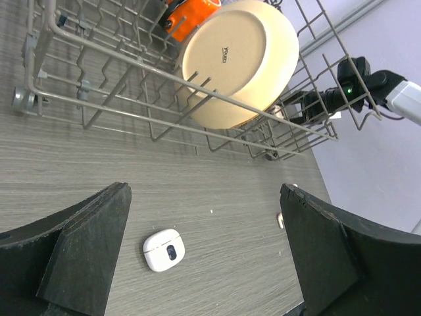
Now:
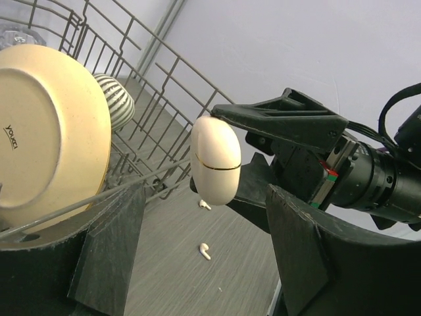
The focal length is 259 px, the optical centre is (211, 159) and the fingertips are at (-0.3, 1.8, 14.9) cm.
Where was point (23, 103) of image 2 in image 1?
[244, 36]
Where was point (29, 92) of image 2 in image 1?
[252, 31]
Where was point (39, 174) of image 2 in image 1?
[231, 84]
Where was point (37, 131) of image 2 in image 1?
[244, 56]
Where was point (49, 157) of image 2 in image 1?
[244, 76]
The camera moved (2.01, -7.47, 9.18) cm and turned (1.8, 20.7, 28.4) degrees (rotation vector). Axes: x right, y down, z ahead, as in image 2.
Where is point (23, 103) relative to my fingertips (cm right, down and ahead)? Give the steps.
In image 1: (244, 36)
Lens distortion: small
With the camera's turn undone = (244, 36) rotated by (-1.8, -20.7, -28.4) degrees = (89, 61)
Disparity in x = 89 − 23 = 66 px
Pixels from centre = 89 − 211 = -122 px
Depth = (focal length × move right − pixels from centre × move ahead) ÷ disparity = (259 × 2.01 − (-122) × 9.18) ÷ 66 = (520.59 − (-1119.96)) ÷ 66 = 1640.55 ÷ 66 = 24.9 cm
Right of the camera ≈ -18.4 cm
Down from the camera ≈ -5.4 cm
Offset = (right, down, depth) − fingertips = (-18.4, -5.4, 24.9) − (-0.3, 1.8, 14.9) = (-18.1, -7.2, 10.0) cm
If I closed now, would that point be between the fingertips? no
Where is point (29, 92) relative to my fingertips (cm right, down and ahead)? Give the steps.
In image 1: (252, 31)
Lens distortion: small
With the camera's turn undone = (252, 31) rotated by (-1.8, -20.7, -28.4) degrees = (94, 54)
Disparity in x = 94 − 29 = 65 px
Pixels from centre = 94 − 211 = -117 px
Depth = (focal length × move right − pixels from centre × move ahead) ÷ disparity = (259 × 2.01 − (-117) × 9.18) ÷ 65 = (520.59 − (-1074.06)) ÷ 65 = 1594.65 ÷ 65 = 24.5 cm
Right of the camera ≈ -17.4 cm
Down from the camera ≈ -6.4 cm
Offset = (right, down, depth) − fingertips = (-17.4, -6.4, 24.5) − (-0.3, 1.8, 14.9) = (-17.1, -8.2, 9.6) cm
If I closed now, would that point be between the fingertips? no
